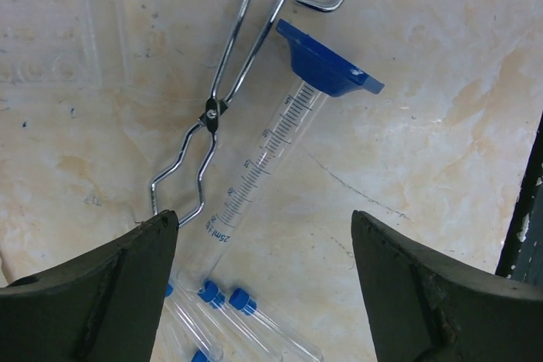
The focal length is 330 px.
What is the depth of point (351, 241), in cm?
21.5
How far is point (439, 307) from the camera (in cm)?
7.6
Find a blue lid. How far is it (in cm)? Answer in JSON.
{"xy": [324, 70], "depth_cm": 14.3}
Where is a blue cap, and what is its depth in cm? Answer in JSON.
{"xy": [241, 300], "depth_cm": 22.6}
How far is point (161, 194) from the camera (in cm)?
21.5
